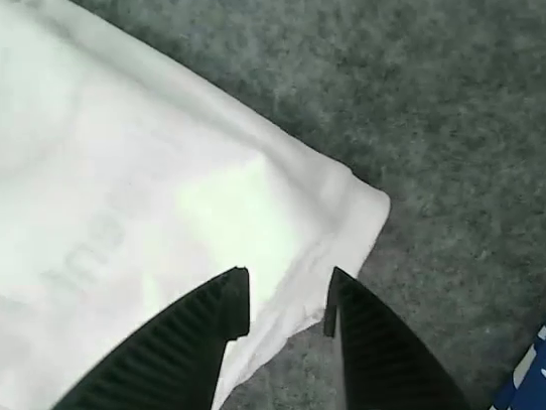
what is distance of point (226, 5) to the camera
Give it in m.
0.163 m
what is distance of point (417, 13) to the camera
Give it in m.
0.163 m
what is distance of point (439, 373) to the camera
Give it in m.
0.091 m
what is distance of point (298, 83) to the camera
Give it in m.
0.171 m
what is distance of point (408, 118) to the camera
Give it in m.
0.174 m
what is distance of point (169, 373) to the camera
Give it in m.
0.090 m
